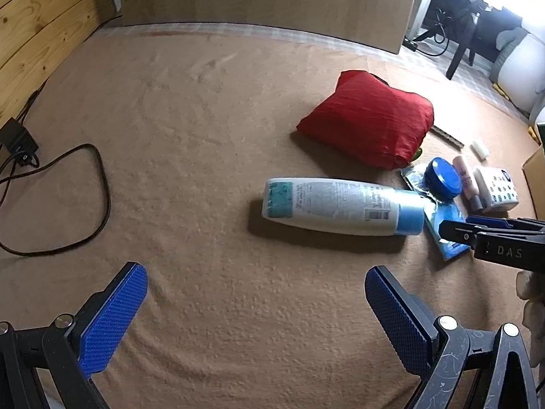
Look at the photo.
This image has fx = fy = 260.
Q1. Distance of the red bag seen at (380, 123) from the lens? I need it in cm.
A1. 22.6 centimeters.

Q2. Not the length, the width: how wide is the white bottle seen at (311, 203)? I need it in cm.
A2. 4.4 centimeters.

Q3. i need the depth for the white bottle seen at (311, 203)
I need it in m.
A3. 0.207 meters.

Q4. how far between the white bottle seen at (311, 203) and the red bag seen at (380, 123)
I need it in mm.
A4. 105 millimeters.

